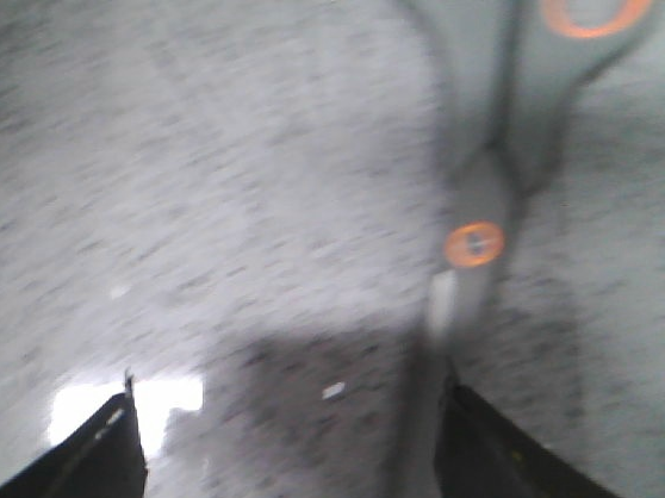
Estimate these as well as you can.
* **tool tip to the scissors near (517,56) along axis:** 6.4 cm
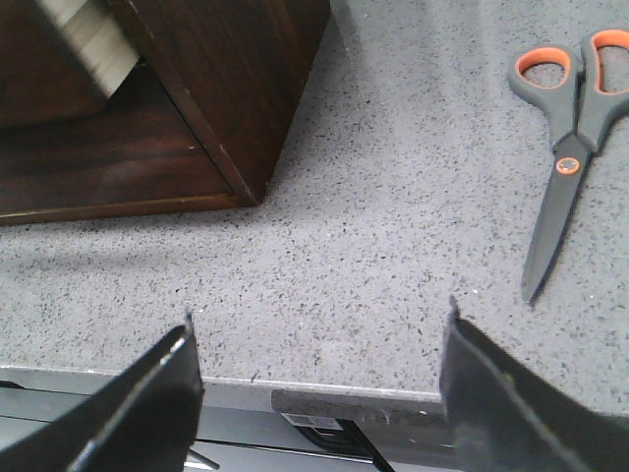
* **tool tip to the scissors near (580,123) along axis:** 17.0 cm
